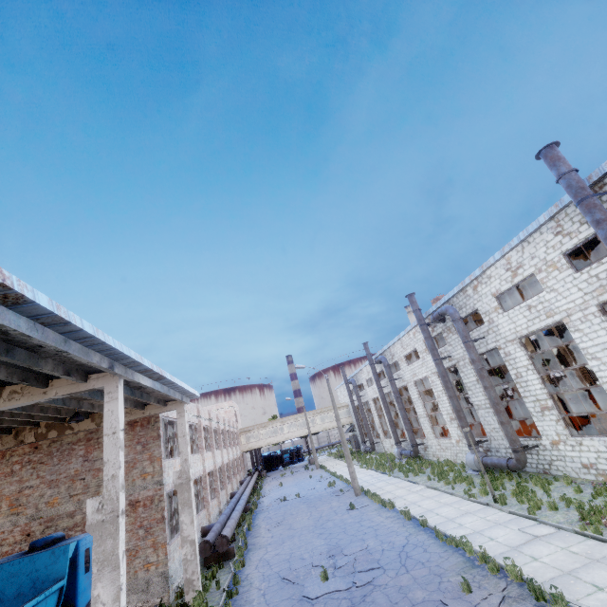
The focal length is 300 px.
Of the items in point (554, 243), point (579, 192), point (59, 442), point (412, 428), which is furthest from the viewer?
point (412, 428)

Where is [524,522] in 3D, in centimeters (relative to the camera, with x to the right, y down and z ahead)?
(848, 841, 1167)

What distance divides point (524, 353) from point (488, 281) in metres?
4.34

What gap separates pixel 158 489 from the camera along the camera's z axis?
14.2m

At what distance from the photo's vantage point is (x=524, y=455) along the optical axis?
16297mm

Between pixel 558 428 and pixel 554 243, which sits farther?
pixel 558 428

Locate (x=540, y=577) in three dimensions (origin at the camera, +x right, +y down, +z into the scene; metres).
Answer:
(6.51, 7.52, 8.34)

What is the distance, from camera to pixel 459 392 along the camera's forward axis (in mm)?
51781

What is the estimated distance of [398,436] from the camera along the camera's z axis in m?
35.2

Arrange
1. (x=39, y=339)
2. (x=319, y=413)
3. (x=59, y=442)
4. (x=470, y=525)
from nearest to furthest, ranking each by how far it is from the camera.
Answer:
(x=39, y=339), (x=470, y=525), (x=59, y=442), (x=319, y=413)

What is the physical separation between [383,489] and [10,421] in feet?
71.6

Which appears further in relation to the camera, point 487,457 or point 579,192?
point 487,457

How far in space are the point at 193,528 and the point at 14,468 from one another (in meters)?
8.92

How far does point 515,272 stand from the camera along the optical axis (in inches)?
626

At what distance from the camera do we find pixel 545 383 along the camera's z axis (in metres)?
15.6

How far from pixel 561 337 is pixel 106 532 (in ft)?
132

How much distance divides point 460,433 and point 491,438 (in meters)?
3.41

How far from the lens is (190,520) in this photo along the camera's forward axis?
13203 millimetres

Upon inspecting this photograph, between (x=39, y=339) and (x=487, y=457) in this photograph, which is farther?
(x=487, y=457)

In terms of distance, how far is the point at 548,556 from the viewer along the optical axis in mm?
9164

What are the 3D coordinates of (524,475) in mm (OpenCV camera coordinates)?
(12340, 9633, 16984)

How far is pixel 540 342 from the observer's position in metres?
34.3

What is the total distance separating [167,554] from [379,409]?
3259cm
